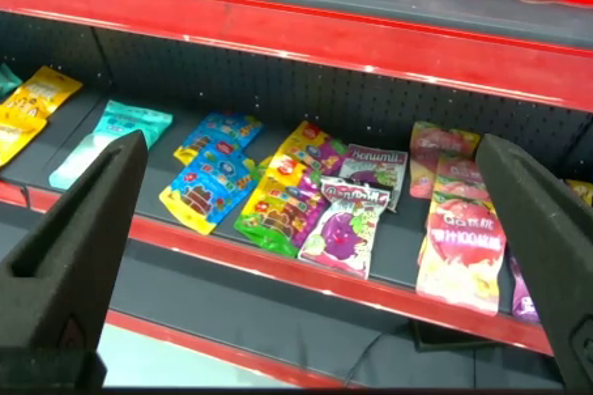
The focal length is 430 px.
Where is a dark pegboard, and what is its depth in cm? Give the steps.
Pixel: (366, 106)
Edge pixels: (108, 63), (571, 145)
Span in pixels = √((571 − 108)² + (145 − 63)²) = 470 px
Actual span ≈ 85.9 cm
Distance from the camera = focal length × actual span / span in pixels = 430 × 85.9 / 470 = 78.6 cm
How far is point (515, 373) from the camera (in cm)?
90.9
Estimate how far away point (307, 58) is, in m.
0.341
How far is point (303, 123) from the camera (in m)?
0.804
